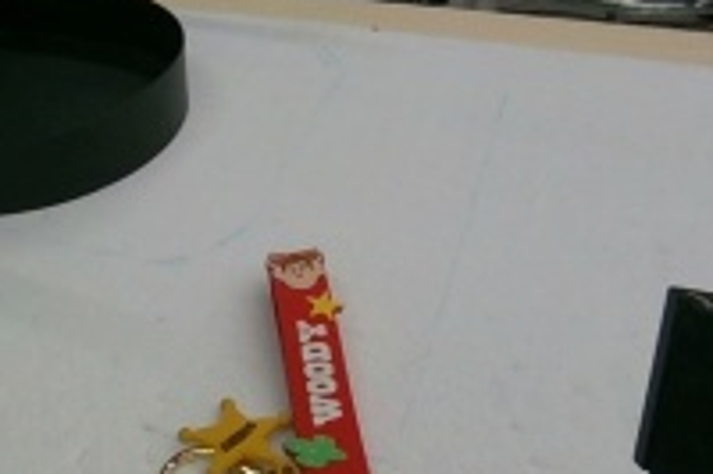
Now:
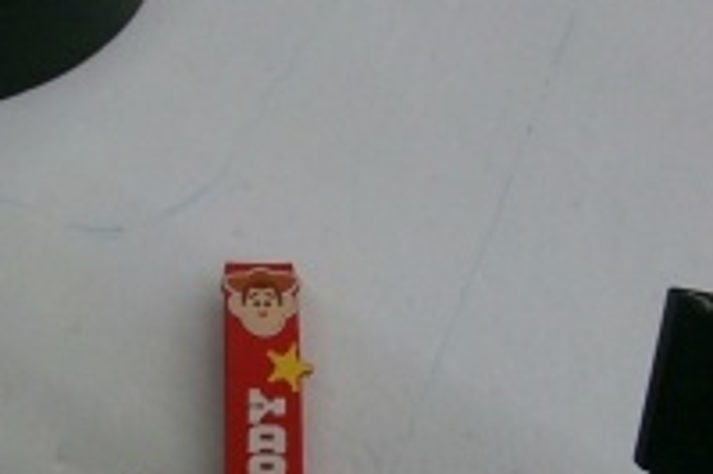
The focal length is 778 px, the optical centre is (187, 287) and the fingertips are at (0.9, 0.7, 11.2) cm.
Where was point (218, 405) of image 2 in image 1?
[276, 342]
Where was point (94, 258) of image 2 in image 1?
[168, 277]
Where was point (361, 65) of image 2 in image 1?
[350, 141]
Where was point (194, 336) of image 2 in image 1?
[252, 313]
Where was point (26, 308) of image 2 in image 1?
[122, 312]
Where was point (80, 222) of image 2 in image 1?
[154, 258]
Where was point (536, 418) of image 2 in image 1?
[526, 330]
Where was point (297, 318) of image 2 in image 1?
[326, 277]
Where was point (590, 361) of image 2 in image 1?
[562, 292]
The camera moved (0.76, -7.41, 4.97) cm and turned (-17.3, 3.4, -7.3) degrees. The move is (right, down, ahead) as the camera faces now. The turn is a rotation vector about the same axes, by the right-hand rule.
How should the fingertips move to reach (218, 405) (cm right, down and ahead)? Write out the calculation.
Match in image 1: (276, 342)
Lens distortion: small
Without the rotation = (276, 342) rotated by (17.3, -3.4, 7.3) degrees = (238, 113)
Shift in y = 113 - 405 = -292 px
Pixels from centre = 113 - 287 = -174 px
Depth = (focal length * move down - pixels from centre * move ahead) / shift = (778 * (-7.41) - (-174) * 4.97) / (-292) = (-5764.98 - (-864.78)) / (-292) = -4900.2 / (-292) = 16.8 cm
Right of the camera = (x - centre x) * depth / focal length = (218 - 187) * 16.8 / 778 = 0.7 cm
Down from the camera = (y - centre y) * depth / focal length = (405 - 287) * 16.8 / 778 = 2.5 cm
Offset = (right, down, depth) - fingertips = (0.7, 2.5, 16.8) - (0.9, 0.7, 11.2) = (-0.2, 1.8, 5.6) cm
Between the fingers? no
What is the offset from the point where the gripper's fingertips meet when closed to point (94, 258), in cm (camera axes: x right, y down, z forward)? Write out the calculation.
Match in image 1: (168, 277)
Lens distortion: small
Without the rotation = (168, 277) rotated by (17.3, -3.4, 7.3) degrees = (136, 28)
Shift in y = 28 - 258 = -230 px
Pixels from centre = 28 - 287 = -259 px
Depth = (focal length * move down - pixels from centre * move ahead) / shift = (778 * (-7.41) - (-259) * 4.97) / (-230) = (-5764.98 - (-1287.23)) / (-230) = -4477.75 / (-230) = 19.5 cm
Right of the camera = (x - centre x) * depth / focal length = (94 - 187) * 19.5 / 778 = -2.3 cm
Down from the camera = (y - centre y) * depth / focal length = (258 - 287) * 19.5 / 778 = -0.7 cm
Offset = (right, down, depth) - fingertips = (-2.3, -0.7, 19.5) - (0.9, 0.7, 11.2) = (-3.2, -1.4, 8.3) cm
Between the fingers? no
